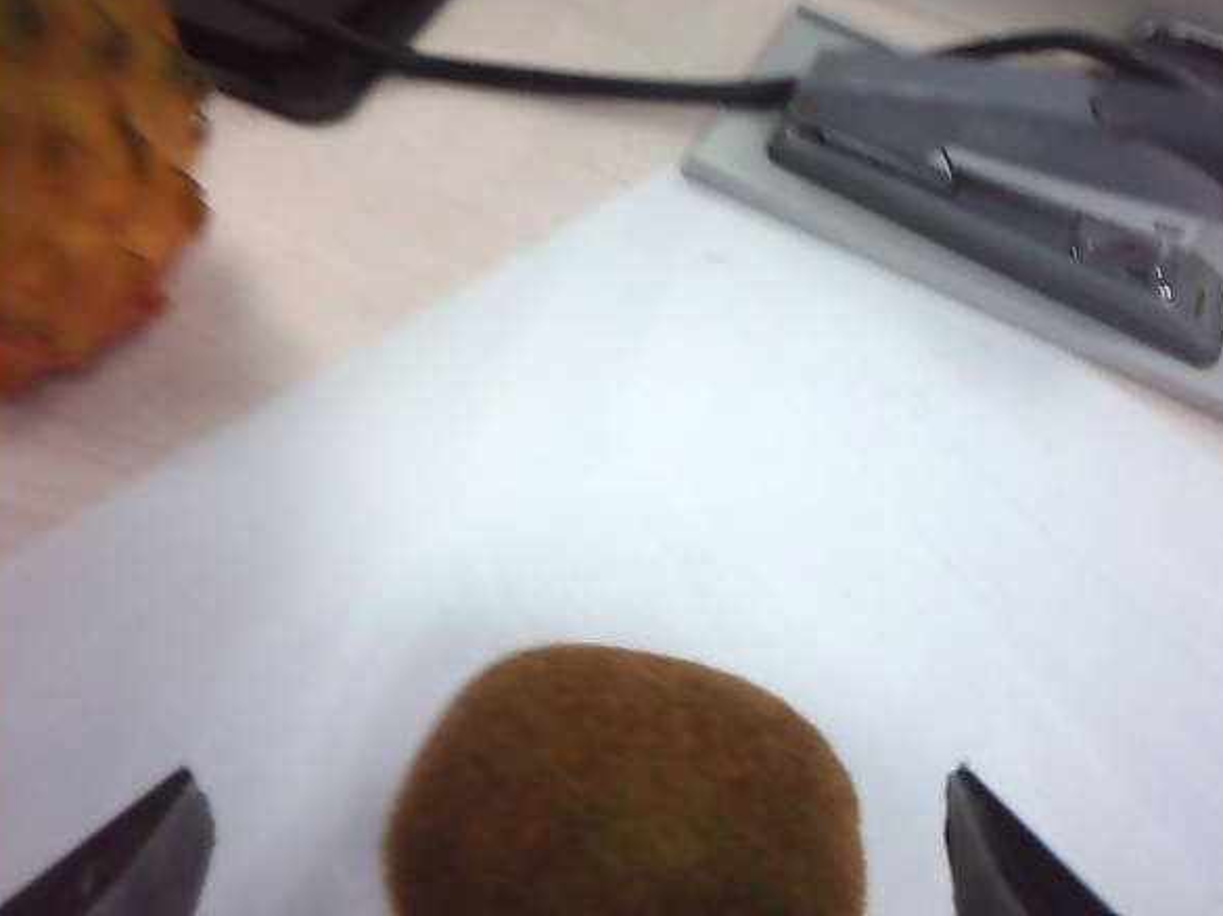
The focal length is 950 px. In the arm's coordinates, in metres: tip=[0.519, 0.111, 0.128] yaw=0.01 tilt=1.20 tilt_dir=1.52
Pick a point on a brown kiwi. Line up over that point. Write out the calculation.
Brown kiwi: at (626, 793)
Going straight down, the gripper lands at: (551, 849)
Gap right in the picture ~ 0.009 m
Gap up in the picture ~ 0.007 m
Picture right, in the arm's axes = (cos(yaw), sin(yaw)) = (cos(0.01), sin(0.01)) = (1.000, 0.010)
Picture up, in the arm's axes = (-sin(yaw), cos(yaw)) = (-0.010, 1.000)
Move = gap right * picture right + gap up * picture up = 0.009 * (1.000, 0.010) + 0.007 * (-0.010, 1.000) = (0.009, 0.007) m
New position = tip + move = (0.519, 0.111) + (0.009, 0.007) = (0.528, 0.118) m
Distance to move = sqrt(0.009**2 + 0.007**2) = 0.011 m
Lined up to begin with (within 0.02 m)? 0.011 < 0.02, so yes
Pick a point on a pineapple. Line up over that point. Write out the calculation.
Pineapple: at (65, 187)
Going straight down, the gripper lands at: (551, 849)
Gap right in the picture ~ -0.090 m
Gap up in the picture ~ 0.095 m
Picture right, in the arm's axes = (cos(yaw), sin(yaw)) = (cos(0.01), sin(0.01)) = (1.000, 0.010)
Picture up, in the arm's axes = (-sin(yaw), cos(yaw)) = (-0.010, 1.000)
Move = gap right * picture right + gap up * picture up = -0.090 * (1.000, 0.010) + 0.095 * (-0.010, 1.000) = (-0.091, 0.094) m
New position = tip + move = (0.519, 0.111) + (-0.091, 0.094) = (0.428, 0.205) m
Distance to move = sqrt((-0.091)**2 + 0.094**2) = 0.131 m
Lined up to begin with (within 0.02 m)? 0.131 >= 0.02, so no
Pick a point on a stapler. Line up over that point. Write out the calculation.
Stapler: at (1027, 187)
Going straight down, the gripper lands at: (551, 849)
Gap right in the picture ~ 0.111 m
Gap up in the picture ~ 0.174 m
Picture right, in the arm's axes = (cos(yaw), sin(yaw)) = (cos(0.01), sin(0.01)) = (1.000, 0.010)
Picture up, in the arm's axes = (-sin(yaw), cos(yaw)) = (-0.010, 1.000)
Move = gap right * picture right + gap up * picture up = 0.111 * (1.000, 0.010) + 0.174 * (-0.010, 1.000) = (0.109, 0.175) m
New position = tip + move = (0.519, 0.111) + (0.109, 0.175) = (0.628, 0.286) m
Distance to move = sqrt(0.109**2 + 0.175**2) = 0.206 m
Lined up to begin with (within 0.02 m)? 0.206 >= 0.02, so no
